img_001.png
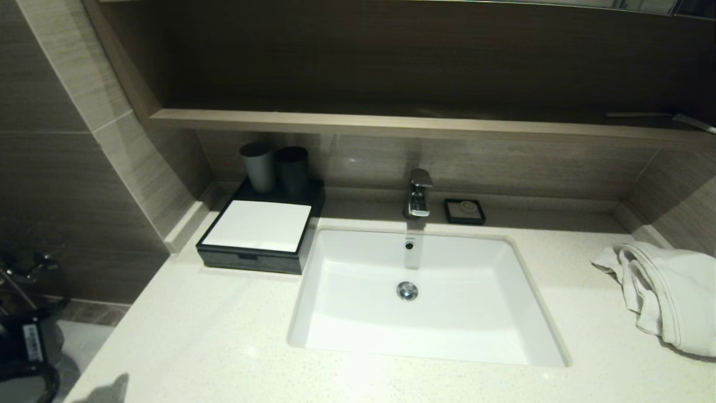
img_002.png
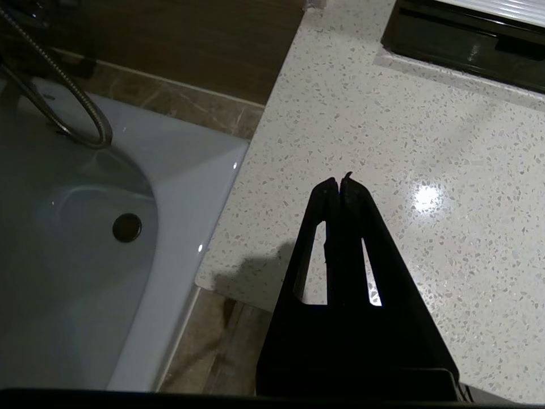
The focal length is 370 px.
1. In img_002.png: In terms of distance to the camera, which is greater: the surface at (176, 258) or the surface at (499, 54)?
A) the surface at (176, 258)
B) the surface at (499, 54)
A
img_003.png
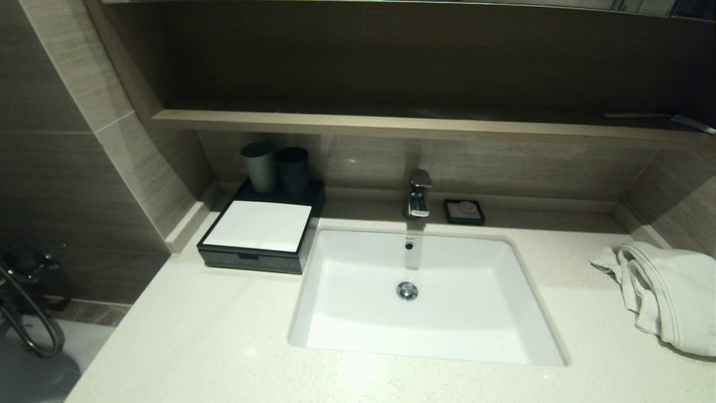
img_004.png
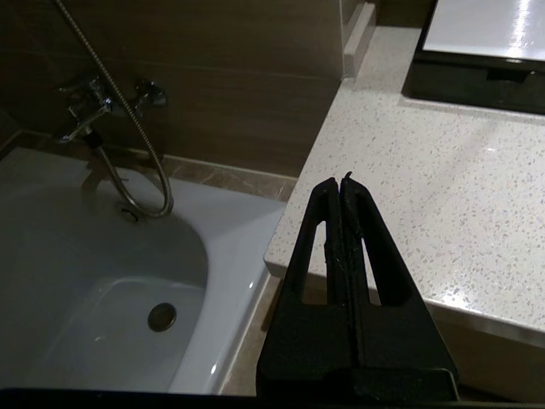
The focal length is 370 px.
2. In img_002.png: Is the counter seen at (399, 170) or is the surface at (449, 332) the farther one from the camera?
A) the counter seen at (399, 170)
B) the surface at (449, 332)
A
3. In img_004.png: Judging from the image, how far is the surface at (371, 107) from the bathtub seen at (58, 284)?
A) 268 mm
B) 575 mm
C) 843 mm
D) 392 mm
C
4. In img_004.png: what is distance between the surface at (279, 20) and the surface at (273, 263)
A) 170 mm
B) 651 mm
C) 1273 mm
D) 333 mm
D
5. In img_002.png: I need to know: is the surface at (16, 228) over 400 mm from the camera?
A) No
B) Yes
B
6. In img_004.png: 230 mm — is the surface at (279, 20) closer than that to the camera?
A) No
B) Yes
A
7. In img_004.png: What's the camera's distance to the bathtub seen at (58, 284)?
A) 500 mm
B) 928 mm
B
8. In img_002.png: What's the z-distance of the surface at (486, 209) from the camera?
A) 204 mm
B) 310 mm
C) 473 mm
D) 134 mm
B
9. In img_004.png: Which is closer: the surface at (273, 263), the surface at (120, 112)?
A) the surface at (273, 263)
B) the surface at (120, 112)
A
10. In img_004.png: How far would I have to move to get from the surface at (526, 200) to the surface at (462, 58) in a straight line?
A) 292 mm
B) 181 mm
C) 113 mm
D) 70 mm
B
